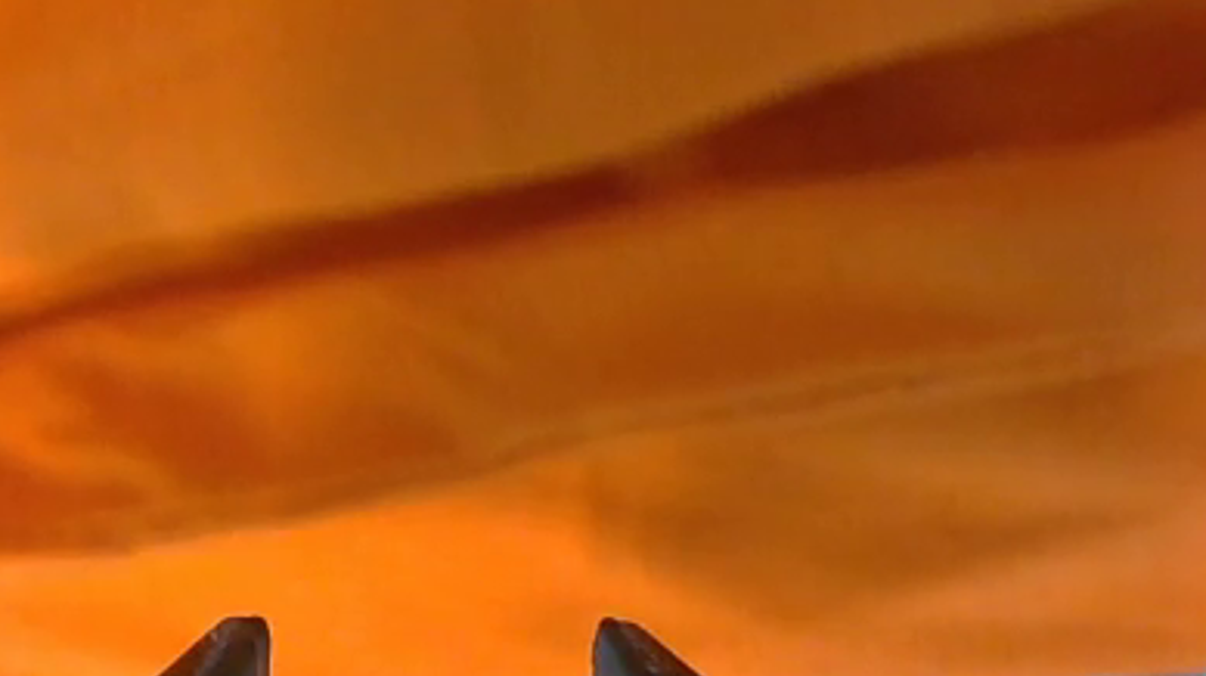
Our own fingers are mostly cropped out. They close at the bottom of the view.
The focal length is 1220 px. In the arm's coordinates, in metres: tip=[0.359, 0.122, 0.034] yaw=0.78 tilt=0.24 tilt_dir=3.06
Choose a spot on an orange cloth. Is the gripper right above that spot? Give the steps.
Orange cloth: at (438, 203)
Going straight down, the gripper lands at: (449, 547)
Error right in the picture: about 0.000 m
Error up in the picture: about 0.051 m
Picture right, in the arm's axes = (cos(yaw), sin(yaw)) = (cos(0.78), sin(0.78)) = (0.711, 0.703)
Picture up, in the arm's axes = (-sin(yaw), cos(yaw)) = (-0.703, 0.711)
Move = error right * picture right + error up * picture up = 0.000 * (0.711, 0.703) + 0.051 * (-0.703, 0.711) = (-0.036, 0.036) m
New position = tip + move = (0.359, 0.122) + (-0.036, 0.036) = (0.323, 0.158) m
Length of the move = sqrt((-0.036)^2 + 0.036^2) = 0.051 m
Lined up (within 0.02 m)? 0.051 >= 0.02, so no
